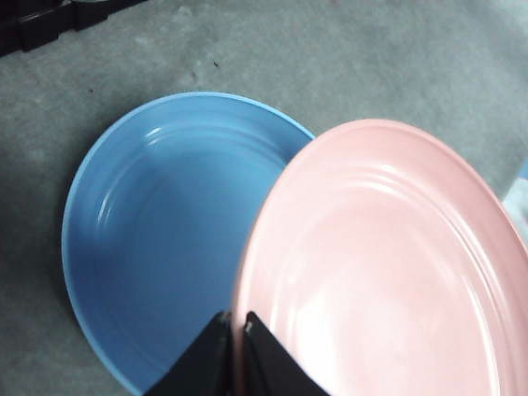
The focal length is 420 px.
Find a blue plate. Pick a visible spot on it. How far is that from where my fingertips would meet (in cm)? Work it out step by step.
Where the fingertips would meet: at (239, 326), depth ≈ 12.3 cm
Blue plate: at (169, 189), depth ≈ 26.5 cm
Forward = object depth − fingertip depth = 26.5 − 12.3 = 14.2 cm
Right of the fingertips ≈ -4.3 cm
Down from the fingertips ≈ -5.2 cm
Distance = √(forward² + right² + down²) = √(14.2² + (-4.3)² + (-5.2)²) = 15.7 cm
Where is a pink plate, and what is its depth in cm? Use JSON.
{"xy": [385, 261], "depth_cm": 17.5}
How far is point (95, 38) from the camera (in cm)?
28.2
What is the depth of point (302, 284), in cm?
15.1
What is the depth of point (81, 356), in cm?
22.4
